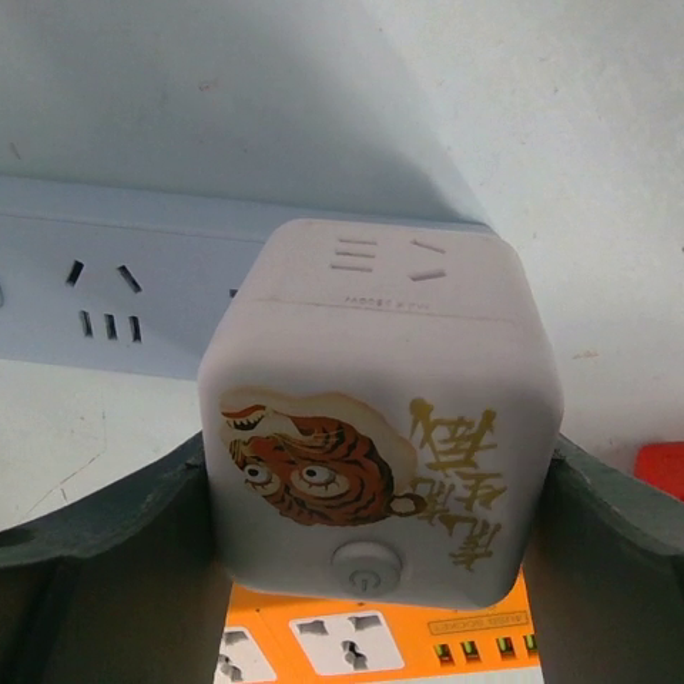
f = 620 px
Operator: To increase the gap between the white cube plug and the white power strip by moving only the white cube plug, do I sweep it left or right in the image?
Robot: right
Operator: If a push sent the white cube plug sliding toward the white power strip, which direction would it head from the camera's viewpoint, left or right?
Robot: left
